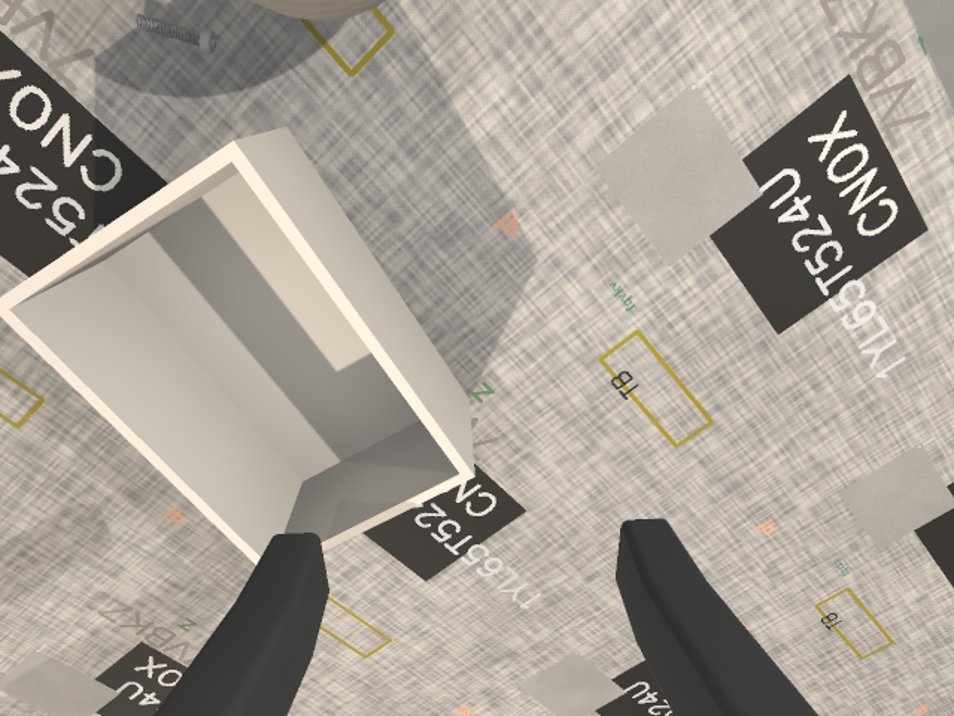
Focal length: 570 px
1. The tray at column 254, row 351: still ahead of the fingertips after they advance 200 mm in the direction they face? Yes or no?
no
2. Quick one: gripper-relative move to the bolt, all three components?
left by 81 mm; up by 105 mm; forward by 99 mm
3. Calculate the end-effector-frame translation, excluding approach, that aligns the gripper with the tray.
left by 77 mm; up by 3 mm
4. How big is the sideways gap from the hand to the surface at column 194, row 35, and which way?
left by 77 mm
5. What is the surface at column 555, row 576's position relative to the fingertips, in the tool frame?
right by 41 mm; down by 117 mm; forward by 108 mm
